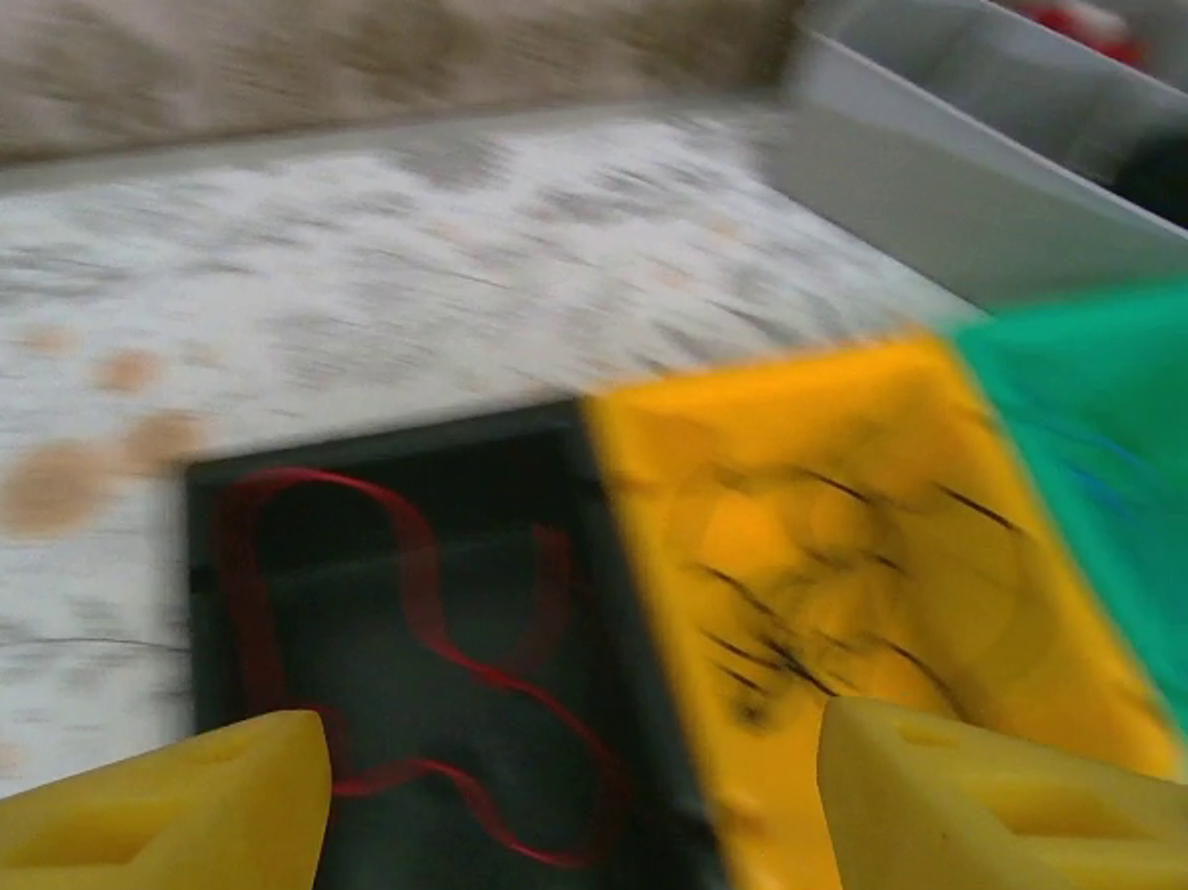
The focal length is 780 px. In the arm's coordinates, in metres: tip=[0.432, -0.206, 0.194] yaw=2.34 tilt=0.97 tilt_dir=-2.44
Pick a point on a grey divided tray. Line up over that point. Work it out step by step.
Grey divided tray: at (963, 136)
Going straight down, the gripper lands at: (520, 835)
Error right in the image ≈ 0.169 m
Error up in the image ≈ 0.242 m
Image right, in the arm's axes = (cos(yaw), sin(yaw)) = (cos(2.34), sin(2.34)) = (-0.696, 0.718)
Image up, in the arm's axes = (-sin(yaw), cos(yaw)) = (-0.718, -0.696)
Move = error right · image right + error up · image up = 0.169 · (-0.696, 0.718) + 0.242 · (-0.718, -0.696) = (-0.291, -0.047) m
Target = tip + move = (0.432, -0.206) + (-0.291, -0.047) = (0.141, -0.253) m
Distance to move = √((-0.291)² + (-0.047)²) = 0.295 m
Lined up before the move (within 0.02 m)? 0.295 ≥ 0.02, so no
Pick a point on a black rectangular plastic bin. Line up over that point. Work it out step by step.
Black rectangular plastic bin: at (414, 867)
Going straight down, the gripper lands at: (520, 835)
Error right in the image ≈ -0.032 m
Error up in the image ≈ -0.009 m
Image right, in the arm's axes = (cos(yaw), sin(yaw)) = (cos(2.34), sin(2.34)) = (-0.696, 0.718)
Image up, in the arm's axes = (-sin(yaw), cos(yaw)) = (-0.718, -0.696)
Move = error right · image right + error up · image up = -0.032 · (-0.696, 0.718) + (-0.009) · (-0.718, -0.696) = (0.029, -0.017) m
Target = tip + move = (0.432, -0.206) + (0.029, -0.017) = (0.461, -0.223) m
Distance to move = √(0.029² + (-0.017)²) = 0.034 m
Lined up before the move (within 0.02 m)? 0.034 ≥ 0.02, so no
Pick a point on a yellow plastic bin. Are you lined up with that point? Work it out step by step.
Yellow plastic bin: at (835, 525)
Going straight down, the gripper lands at: (520, 835)
Error right in the image ≈ 0.118 m
Error up in the image ≈ 0.104 m
Image right, in the arm's axes = (cos(yaw), sin(yaw)) = (cos(2.34), sin(2.34)) = (-0.696, 0.718)
Image up, in the arm's axes = (-sin(yaw), cos(yaw)) = (-0.718, -0.696)
Move = error right · image right + error up · image up = 0.118 · (-0.696, 0.718) + 0.104 · (-0.718, -0.696) = (-0.157, 0.012) m
Target = tip + move = (0.432, -0.206) + (-0.157, 0.012) = (0.275, -0.194) m
Distance to move = √((-0.157)² + 0.012²) = 0.157 m
Lined up (within 0.02 m)? 0.157 ≥ 0.02, so no
